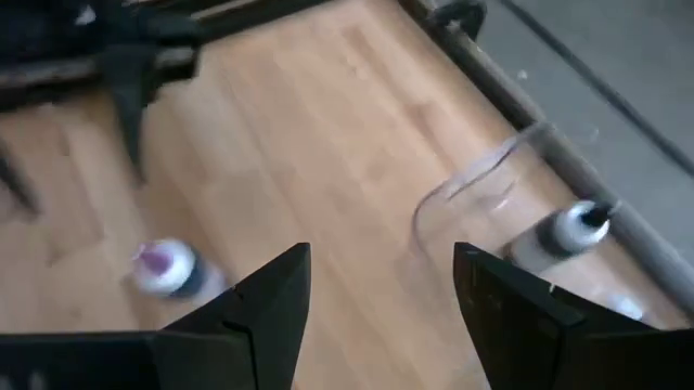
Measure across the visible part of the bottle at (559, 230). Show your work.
True span ≈ 3.3 cm
Edge pixels: (551, 213), (571, 256)
Span in pixels = √((571 - 551)² + (256 - 213)²) = 47 px
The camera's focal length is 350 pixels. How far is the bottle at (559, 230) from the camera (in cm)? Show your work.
Depth = focal length · true span / span in pixels = 350 · 3.3 / 47 = 24.6 cm
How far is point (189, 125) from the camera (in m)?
0.359
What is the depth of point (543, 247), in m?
0.271
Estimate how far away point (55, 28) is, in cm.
19.2
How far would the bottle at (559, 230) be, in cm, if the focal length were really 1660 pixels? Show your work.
Depth = focal length · true span / span in pixels = 1660 · 3.3 / 47 = 116.6 cm
